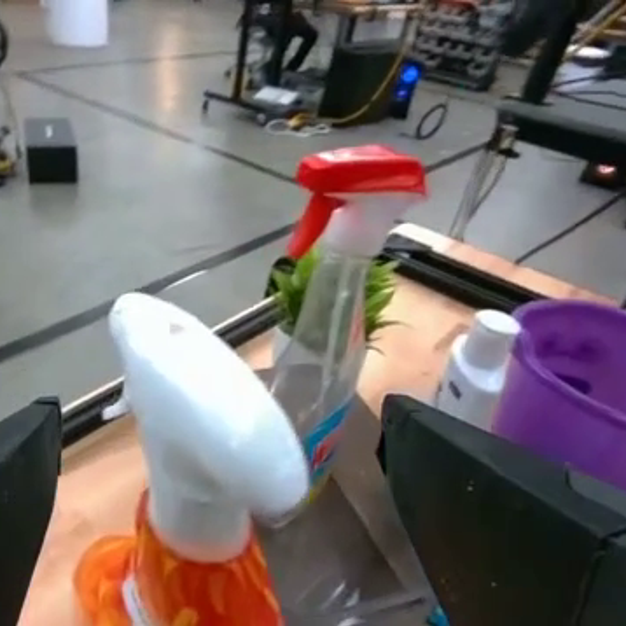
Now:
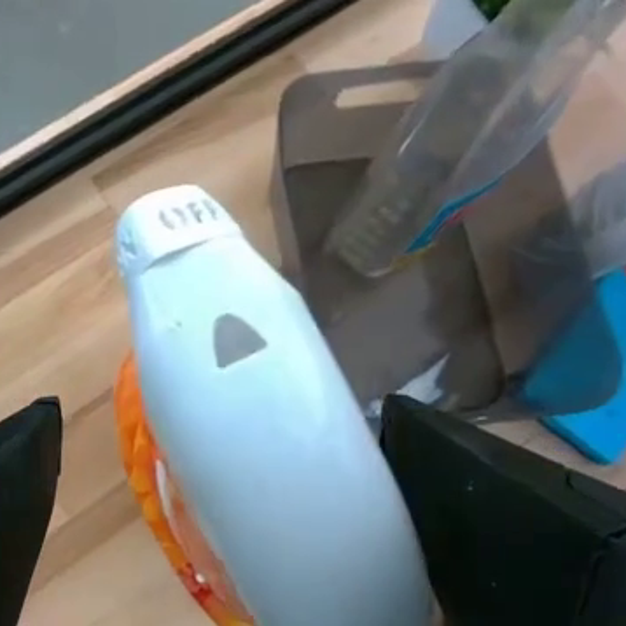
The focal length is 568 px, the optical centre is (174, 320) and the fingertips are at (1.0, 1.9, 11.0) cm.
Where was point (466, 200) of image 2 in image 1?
[326, 429]
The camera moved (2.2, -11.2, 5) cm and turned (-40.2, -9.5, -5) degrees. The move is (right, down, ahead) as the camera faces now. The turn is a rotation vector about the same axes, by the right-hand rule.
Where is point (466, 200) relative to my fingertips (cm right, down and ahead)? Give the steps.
Match in image 1: (326, 429)
Lens distortion: small
Without the rotation = (326, 429) rotated by (40.2, 9.5, 5) degrees = (470, 15)
Shift in y = 15 - 200 = -185 px
Pixels from centre = 15 - 320 = -305 px
Depth = (focal length * move down - pixels from centre * move ahead) / shift = (568 * (-11.2) - (-305) * 5) / (-185) = (-6361.6 - (-1525)) / (-185) = -4836.6 / (-185) = 26.1 cm
Right of the camera = (x - centre x) * depth / focal length = (466 - 174) * 26.1 / 568 = 13.4 cm
Down from the camera = (y - centre y) * depth / focal length = (200 - 320) * 26.1 / 568 = -5.5 cm
From the fingertips = (right, down, depth) - fingertips = (13.4, -5.5, 26.1) - (1.0, 1.9, 11.0) = (12.4, -7.4, 15.1) cm
Would closing now pinch that exact spot? no
